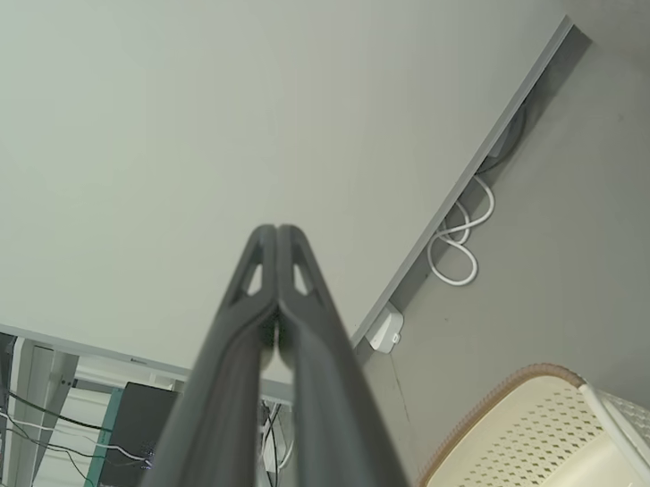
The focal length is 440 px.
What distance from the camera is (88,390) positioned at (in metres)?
2.163

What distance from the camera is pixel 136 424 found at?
1933mm

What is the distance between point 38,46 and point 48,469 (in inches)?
66.34

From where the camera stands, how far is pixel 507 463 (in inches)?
21.77

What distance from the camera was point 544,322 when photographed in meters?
0.652

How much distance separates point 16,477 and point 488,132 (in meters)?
1.748

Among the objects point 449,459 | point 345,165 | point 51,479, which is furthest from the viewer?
point 51,479

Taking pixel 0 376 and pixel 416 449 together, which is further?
pixel 0 376

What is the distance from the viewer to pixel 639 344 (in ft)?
1.728

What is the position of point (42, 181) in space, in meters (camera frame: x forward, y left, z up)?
(0.671, 0.468, 0.101)

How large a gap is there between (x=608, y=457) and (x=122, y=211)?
751 millimetres

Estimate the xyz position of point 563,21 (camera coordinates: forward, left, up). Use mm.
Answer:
(659, -357, 332)

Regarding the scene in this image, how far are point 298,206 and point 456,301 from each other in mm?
338

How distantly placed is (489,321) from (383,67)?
0.439 metres

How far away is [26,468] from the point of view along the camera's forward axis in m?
1.393

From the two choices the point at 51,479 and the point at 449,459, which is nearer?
the point at 449,459

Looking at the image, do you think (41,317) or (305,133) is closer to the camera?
(305,133)

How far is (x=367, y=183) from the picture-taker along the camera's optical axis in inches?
30.07

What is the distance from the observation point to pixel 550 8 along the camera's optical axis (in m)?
0.644

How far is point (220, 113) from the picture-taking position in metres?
0.654

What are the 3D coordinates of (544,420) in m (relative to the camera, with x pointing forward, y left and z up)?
(0.511, -0.240, -0.194)

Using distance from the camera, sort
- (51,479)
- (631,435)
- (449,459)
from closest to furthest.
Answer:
(631,435) < (449,459) < (51,479)

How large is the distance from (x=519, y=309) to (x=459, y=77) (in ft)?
1.210
